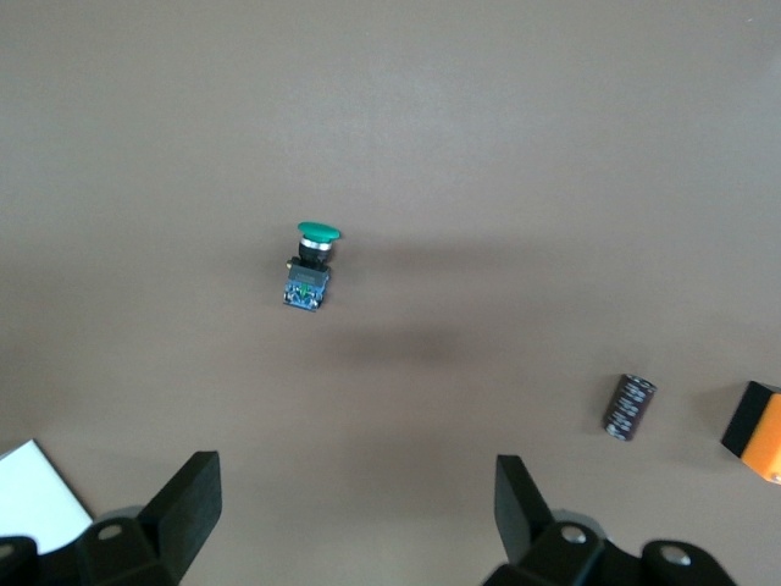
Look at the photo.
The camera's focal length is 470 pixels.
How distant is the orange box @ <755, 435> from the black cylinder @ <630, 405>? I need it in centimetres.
A string stretched from the black cylinder @ <630, 405> to the orange box @ <755, 435> would measure 12.6 centimetres.
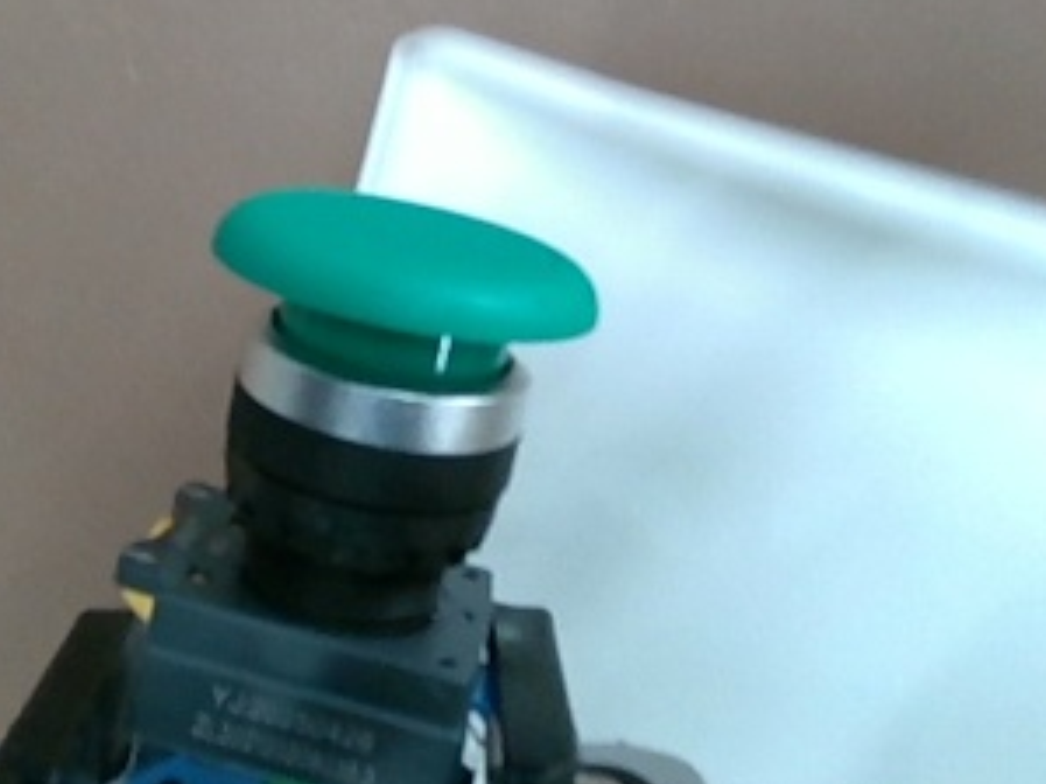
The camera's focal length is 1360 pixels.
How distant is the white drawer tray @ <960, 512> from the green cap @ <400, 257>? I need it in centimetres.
A string stretched from the green cap @ <400, 257> to the white drawer tray @ <960, 512> would measure 20.7 centimetres.
